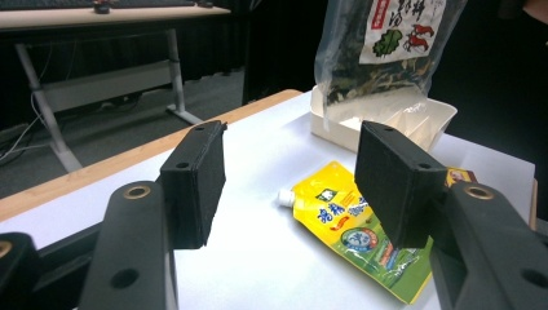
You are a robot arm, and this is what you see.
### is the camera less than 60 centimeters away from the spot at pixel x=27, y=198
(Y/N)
Y

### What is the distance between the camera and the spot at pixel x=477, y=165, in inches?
20.4 inches

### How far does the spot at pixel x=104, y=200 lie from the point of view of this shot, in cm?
37.9 centimeters

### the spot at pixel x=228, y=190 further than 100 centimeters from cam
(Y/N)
N

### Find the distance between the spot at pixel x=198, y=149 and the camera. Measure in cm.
8.9 centimeters

